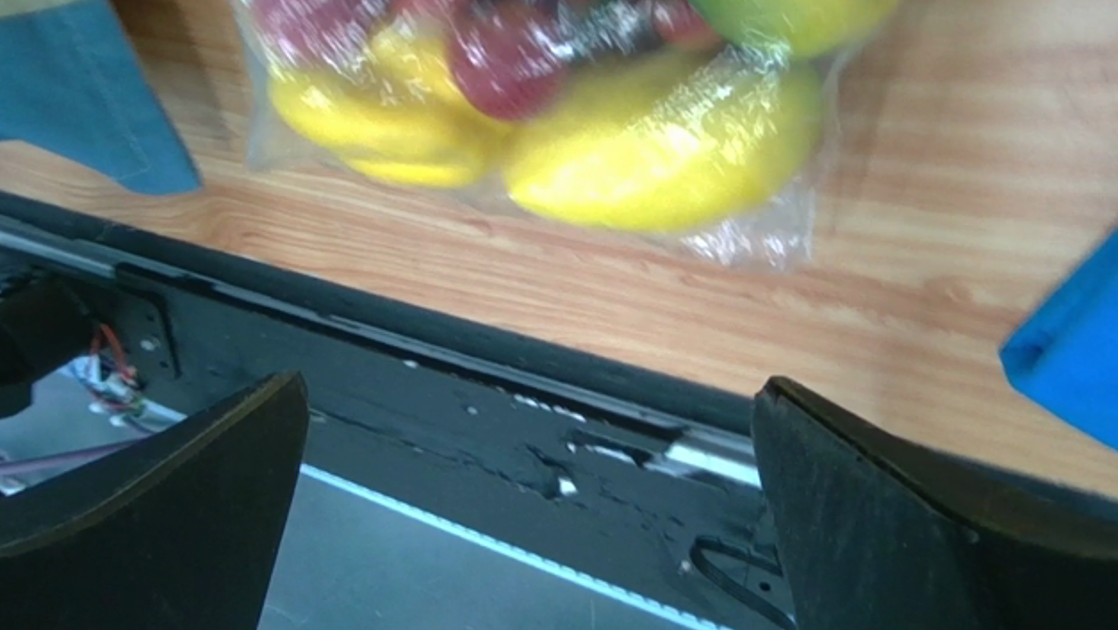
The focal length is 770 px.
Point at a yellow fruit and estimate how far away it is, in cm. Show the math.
Pixel: (676, 138)
Opposite edges: (514, 140), (819, 140)
Apparent span = 819 − 514 = 305 px
Physical span ≈ 10.1 cm
Distance = focal length × physical span ÷ apparent span = 770 × 10.1 ÷ 305 = 25.5 cm
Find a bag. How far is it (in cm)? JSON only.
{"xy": [555, 41], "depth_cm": 23.6}
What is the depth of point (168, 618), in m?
0.094
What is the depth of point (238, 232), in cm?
46.6
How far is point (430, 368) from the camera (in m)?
0.443
